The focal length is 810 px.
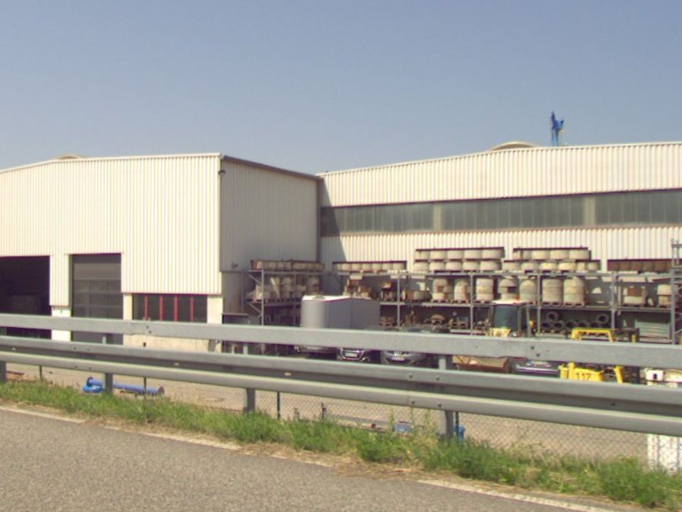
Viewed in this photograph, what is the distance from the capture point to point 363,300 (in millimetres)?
36375

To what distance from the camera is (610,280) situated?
36253 mm

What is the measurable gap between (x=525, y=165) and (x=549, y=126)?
40968 millimetres

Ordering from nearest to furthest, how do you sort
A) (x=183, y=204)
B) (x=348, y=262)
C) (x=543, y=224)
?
(x=183, y=204)
(x=543, y=224)
(x=348, y=262)

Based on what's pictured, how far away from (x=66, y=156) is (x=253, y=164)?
10502 mm

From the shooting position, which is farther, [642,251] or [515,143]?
[515,143]

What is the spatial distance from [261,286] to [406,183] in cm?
963

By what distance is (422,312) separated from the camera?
39748 millimetres

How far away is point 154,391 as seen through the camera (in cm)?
1868

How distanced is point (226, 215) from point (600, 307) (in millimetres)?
15486

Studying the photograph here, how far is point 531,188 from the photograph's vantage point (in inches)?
1488

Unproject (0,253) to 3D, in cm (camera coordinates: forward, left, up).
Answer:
(4056, 1791, 9)

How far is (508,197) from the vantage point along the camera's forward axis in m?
38.4

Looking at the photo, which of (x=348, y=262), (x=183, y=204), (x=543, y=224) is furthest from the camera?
(x=348, y=262)

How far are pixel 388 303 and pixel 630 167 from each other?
11396mm

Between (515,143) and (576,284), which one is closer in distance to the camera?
(576,284)

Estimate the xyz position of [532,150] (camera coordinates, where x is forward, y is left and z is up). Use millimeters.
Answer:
(37888, -8102, 4485)

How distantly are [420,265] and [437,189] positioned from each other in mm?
3657

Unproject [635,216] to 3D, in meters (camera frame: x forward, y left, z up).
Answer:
(36.11, -11.68, 1.56)

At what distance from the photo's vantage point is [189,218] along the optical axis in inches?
1376

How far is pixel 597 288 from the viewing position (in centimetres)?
3648

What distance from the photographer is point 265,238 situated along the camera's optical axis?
124ft
